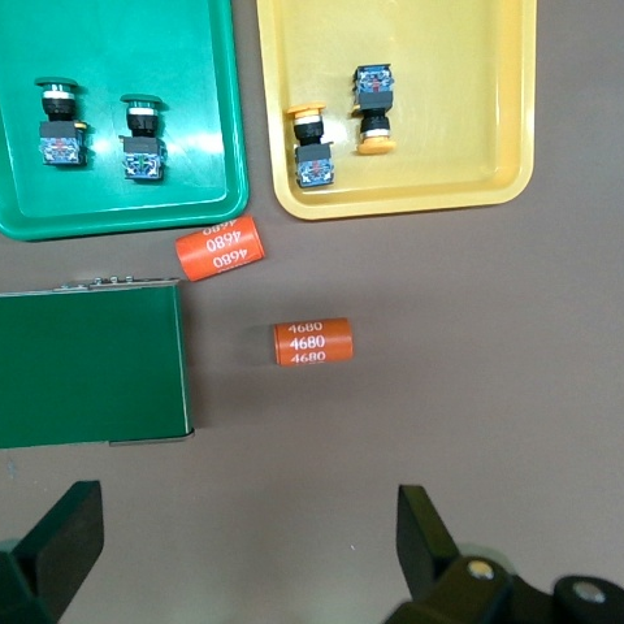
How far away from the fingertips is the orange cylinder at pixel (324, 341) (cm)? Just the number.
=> 35.9
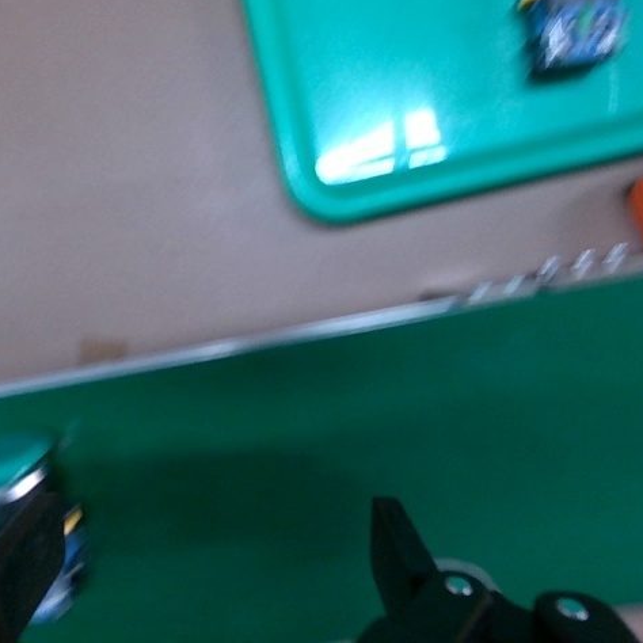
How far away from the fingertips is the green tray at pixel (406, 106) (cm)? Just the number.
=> 23.1
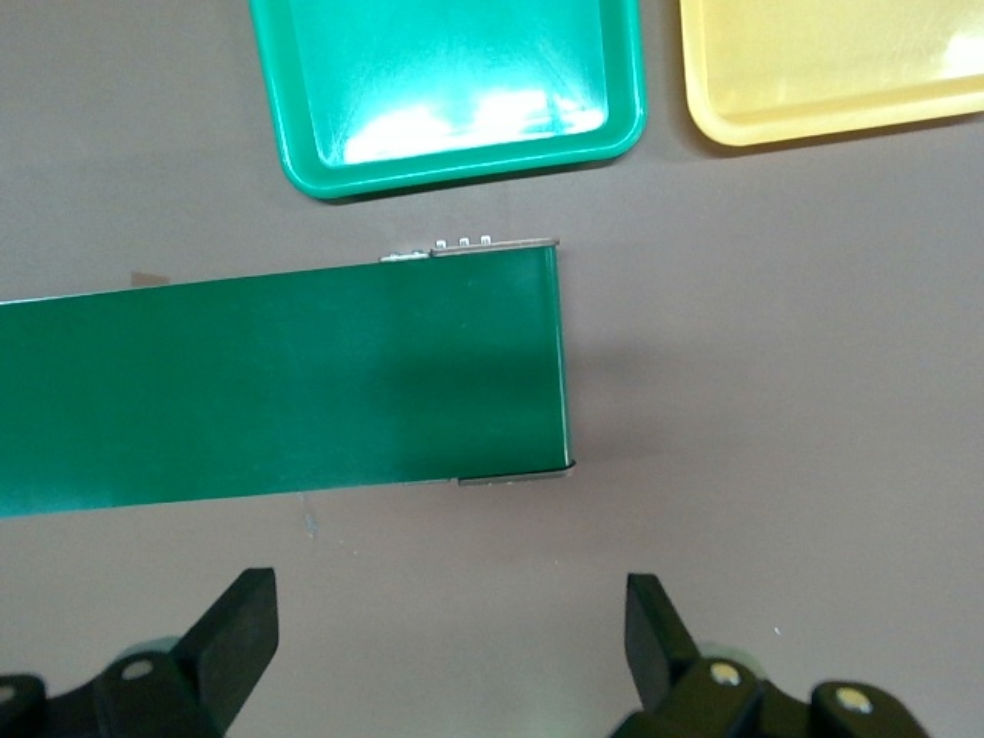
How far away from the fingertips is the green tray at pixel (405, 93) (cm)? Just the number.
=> 36.7
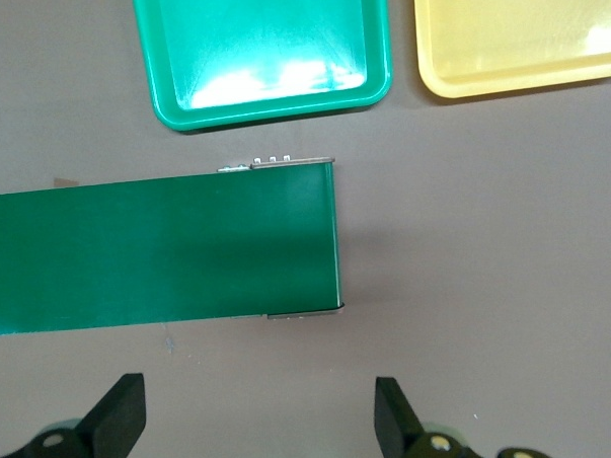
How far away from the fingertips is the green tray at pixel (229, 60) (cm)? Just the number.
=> 37.1
